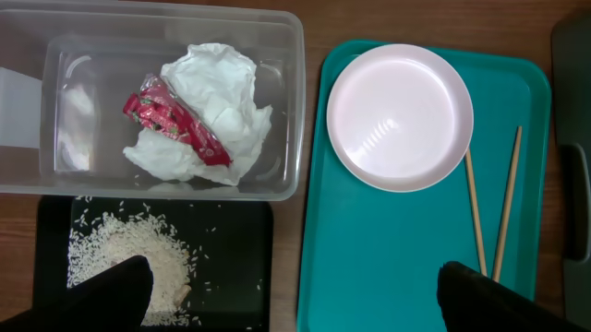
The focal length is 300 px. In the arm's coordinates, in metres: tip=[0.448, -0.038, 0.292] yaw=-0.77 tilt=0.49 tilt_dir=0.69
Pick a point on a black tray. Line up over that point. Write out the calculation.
Black tray: pixel (231, 249)
Spot straight below the gripper: (282, 200)
Gap right in the image ≈ -0.065 m
Gap up in the image ≈ -0.063 m
Image right, in the arm's axes = (cos(yaw), sin(yaw)) = (cos(-0.77), sin(-0.77)) = (0.718, -0.696)
Image up, in the arm's axes = (-sin(yaw), cos(yaw)) = (0.696, 0.718)
Move = gap right × image right + gap up × image up = -0.065 × (0.718, -0.696) + (-0.063) × (0.696, 0.718) = (-0.091, 0.000) m
New position = tip + move = (0.448, -0.038) + (-0.091, 0.000) = (0.357, -0.038) m
Length of the move = √((-0.091)² + 0.000²) = 0.091 m
Lined up before the move (within 0.02 m)? 0.091 ≥ 0.02, so no
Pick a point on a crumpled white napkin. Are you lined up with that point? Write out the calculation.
Crumpled white napkin: pixel (217, 101)
Spot straight below the gripper: (282, 200)
Gap right in the image ≈ -0.077 m
Gap up in the image ≈ 0.119 m
Image right, in the arm's axes = (cos(yaw), sin(yaw)) = (cos(-0.77), sin(-0.77)) = (0.718, -0.696)
Image up, in the arm's axes = (-sin(yaw), cos(yaw)) = (0.696, 0.718)
Move = gap right × image right + gap up × image up = -0.077 × (0.718, -0.696) + 0.119 × (0.696, 0.718) = (0.028, 0.139) m
New position = tip + move = (0.448, -0.038) + (0.028, 0.139) = (0.476, 0.101) m
Length of the move = √(0.028² + 0.139²) = 0.142 m
Lined up (within 0.02 m)? 0.142 ≥ 0.02, so no
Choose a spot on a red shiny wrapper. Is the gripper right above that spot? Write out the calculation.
Red shiny wrapper: pixel (171, 120)
Spot straight below the gripper: (282, 200)
Gap right in the image ≈ -0.131 m
Gap up in the image ≈ 0.095 m
Image right, in the arm's axes = (cos(yaw), sin(yaw)) = (cos(-0.77), sin(-0.77)) = (0.718, -0.696)
Image up, in the arm's axes = (-sin(yaw), cos(yaw)) = (0.696, 0.718)
Move = gap right × image right + gap up × image up = -0.131 × (0.718, -0.696) + 0.095 × (0.696, 0.718) = (-0.028, 0.159) m
New position = tip + move = (0.448, -0.038) + (-0.028, 0.159) = (0.420, 0.121) m
Length of the move = √((-0.028)² + 0.159²) = 0.161 m
Lined up (within 0.02 m)? 0.161 ≥ 0.02, so no
